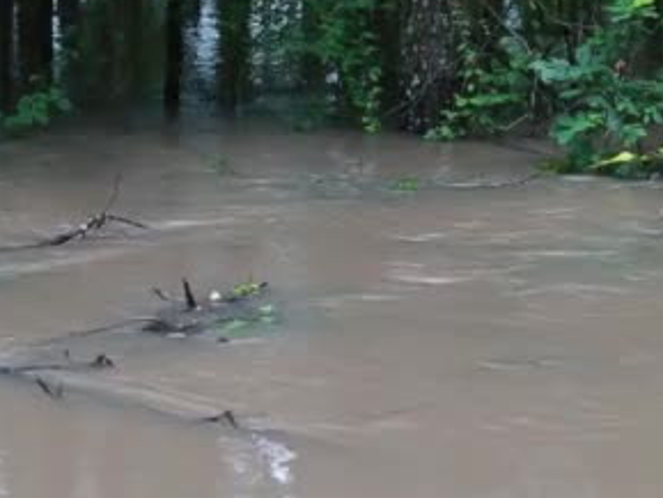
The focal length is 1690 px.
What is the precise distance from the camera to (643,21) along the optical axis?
10.1 metres

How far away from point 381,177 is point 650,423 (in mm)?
4859

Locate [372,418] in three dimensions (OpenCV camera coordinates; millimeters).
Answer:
(127, 519, 5186)

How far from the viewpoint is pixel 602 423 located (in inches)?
202

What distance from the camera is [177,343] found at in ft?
19.9

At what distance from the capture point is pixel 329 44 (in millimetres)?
11933

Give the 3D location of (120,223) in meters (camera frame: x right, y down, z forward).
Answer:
(-1.04, -0.13, 8.40)

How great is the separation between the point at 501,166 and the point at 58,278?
383 centimetres

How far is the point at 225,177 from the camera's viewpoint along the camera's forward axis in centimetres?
984

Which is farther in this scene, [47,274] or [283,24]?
[283,24]

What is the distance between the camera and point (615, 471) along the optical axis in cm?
471

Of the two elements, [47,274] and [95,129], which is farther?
[95,129]

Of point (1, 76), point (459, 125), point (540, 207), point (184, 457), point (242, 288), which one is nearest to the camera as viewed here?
point (184, 457)

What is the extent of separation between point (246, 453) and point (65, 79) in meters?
9.89

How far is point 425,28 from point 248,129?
1442mm

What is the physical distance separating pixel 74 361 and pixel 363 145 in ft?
17.9

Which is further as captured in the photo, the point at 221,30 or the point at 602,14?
the point at 221,30

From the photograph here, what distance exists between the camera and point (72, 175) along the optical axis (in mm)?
9854

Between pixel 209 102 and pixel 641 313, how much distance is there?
7111 mm

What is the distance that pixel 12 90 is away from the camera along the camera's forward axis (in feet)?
45.3

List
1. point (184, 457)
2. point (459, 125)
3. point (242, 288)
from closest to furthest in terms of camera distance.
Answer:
1. point (184, 457)
2. point (242, 288)
3. point (459, 125)

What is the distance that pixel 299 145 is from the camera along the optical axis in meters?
11.1

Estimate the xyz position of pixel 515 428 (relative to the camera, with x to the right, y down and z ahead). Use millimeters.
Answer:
(551, 537, 5076)
